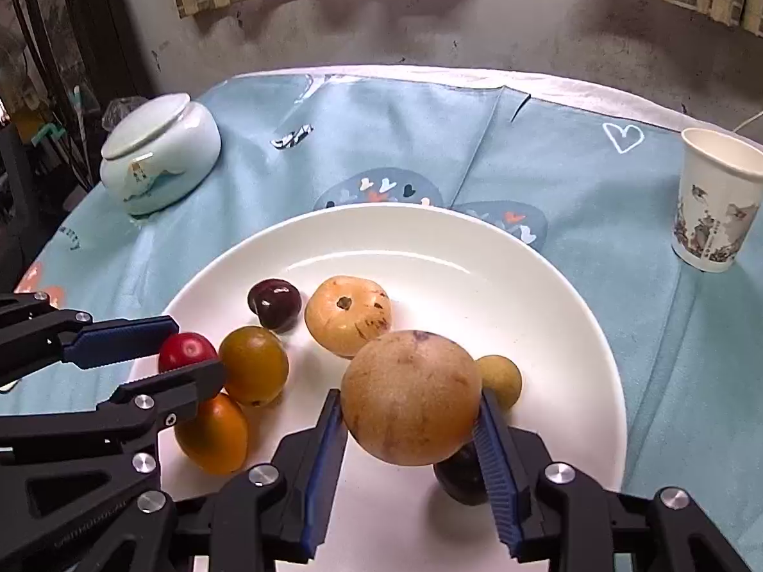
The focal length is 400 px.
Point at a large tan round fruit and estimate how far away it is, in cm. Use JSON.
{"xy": [411, 397], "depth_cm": 9.7}
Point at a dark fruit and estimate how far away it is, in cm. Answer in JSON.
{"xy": [460, 480], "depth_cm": 14.6}
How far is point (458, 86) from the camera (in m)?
0.384
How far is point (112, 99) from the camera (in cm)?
98.5
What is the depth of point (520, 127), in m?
0.324
